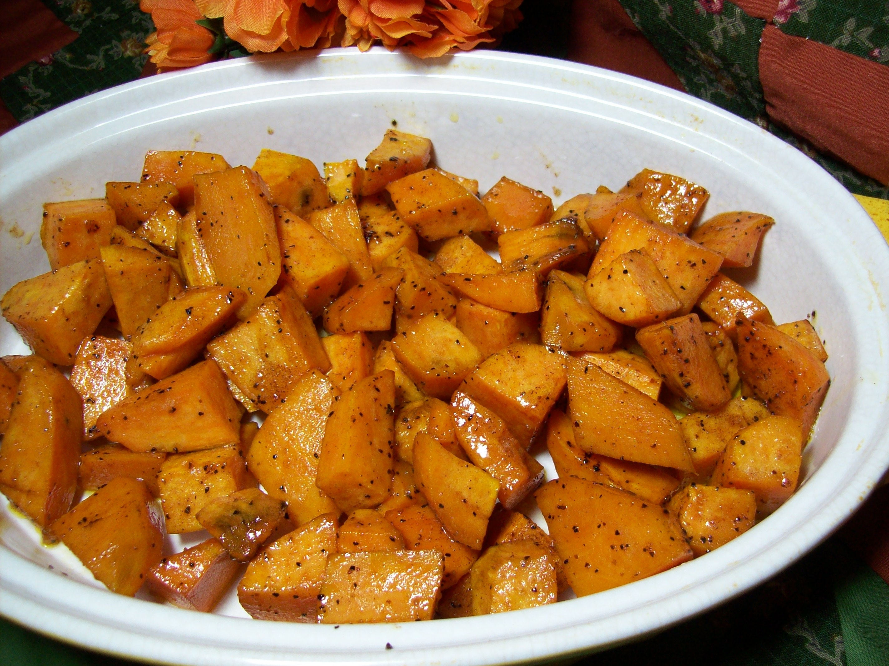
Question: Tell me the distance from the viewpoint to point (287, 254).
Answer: The camera is 29.3 cm from point (287, 254).

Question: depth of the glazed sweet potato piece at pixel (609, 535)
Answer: It's 24.1 cm away.

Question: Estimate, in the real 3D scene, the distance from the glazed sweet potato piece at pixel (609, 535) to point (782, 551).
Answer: They're about 4.5 cm apart.

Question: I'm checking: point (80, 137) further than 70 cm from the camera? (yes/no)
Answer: No

